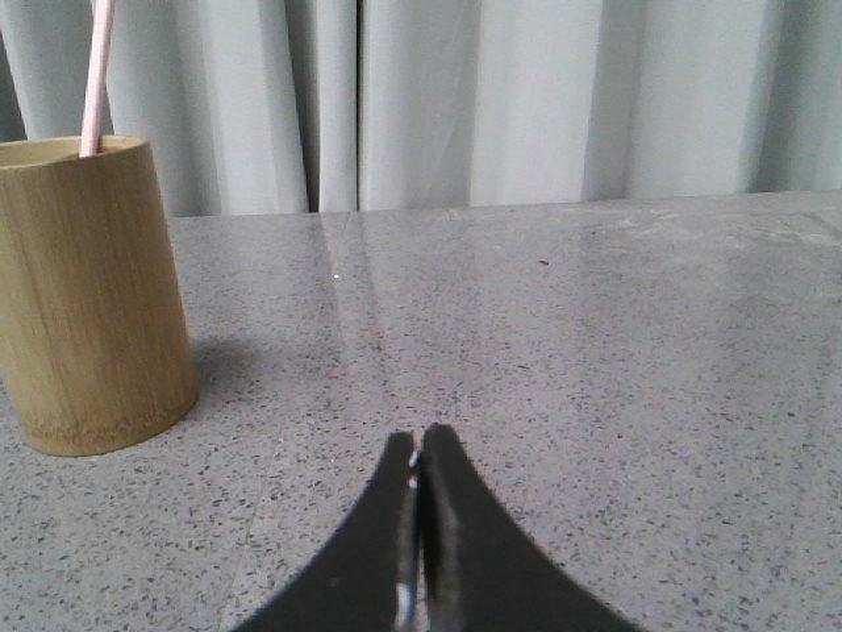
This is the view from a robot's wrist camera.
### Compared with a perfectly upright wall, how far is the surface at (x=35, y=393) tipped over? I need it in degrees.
~2 deg

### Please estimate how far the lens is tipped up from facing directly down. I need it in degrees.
~66 deg

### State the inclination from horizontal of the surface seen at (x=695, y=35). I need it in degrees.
~88 deg

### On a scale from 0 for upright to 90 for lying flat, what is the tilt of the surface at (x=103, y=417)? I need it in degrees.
~3 deg

